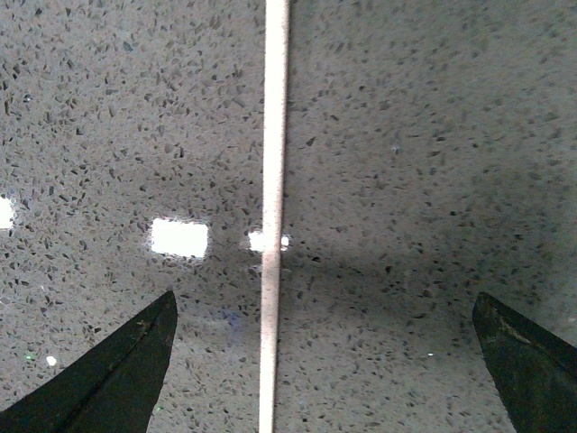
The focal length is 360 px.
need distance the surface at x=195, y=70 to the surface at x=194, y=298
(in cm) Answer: 8.3 cm
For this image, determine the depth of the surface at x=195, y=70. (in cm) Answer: 12.3 cm
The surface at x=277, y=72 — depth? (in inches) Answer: 4.7 in
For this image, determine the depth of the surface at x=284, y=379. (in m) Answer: 0.141 m
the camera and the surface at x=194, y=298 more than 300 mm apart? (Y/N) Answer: N
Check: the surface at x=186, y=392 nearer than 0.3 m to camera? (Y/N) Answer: Y
